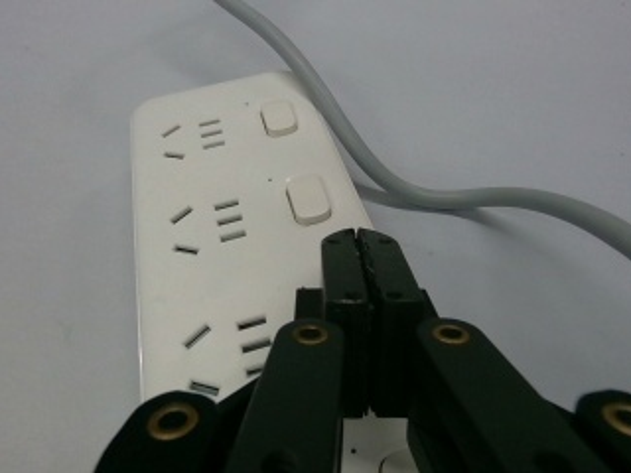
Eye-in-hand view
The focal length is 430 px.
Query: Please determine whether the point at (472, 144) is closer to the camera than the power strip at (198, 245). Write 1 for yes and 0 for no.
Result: 0
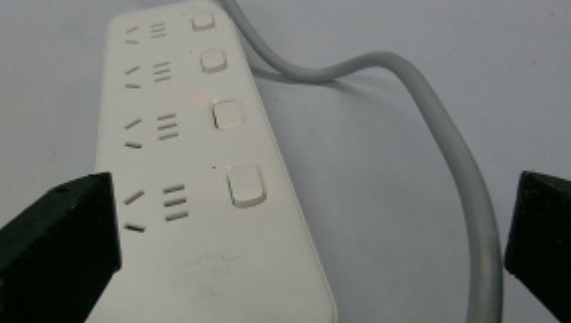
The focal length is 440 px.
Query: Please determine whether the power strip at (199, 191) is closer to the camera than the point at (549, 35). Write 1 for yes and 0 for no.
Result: 1
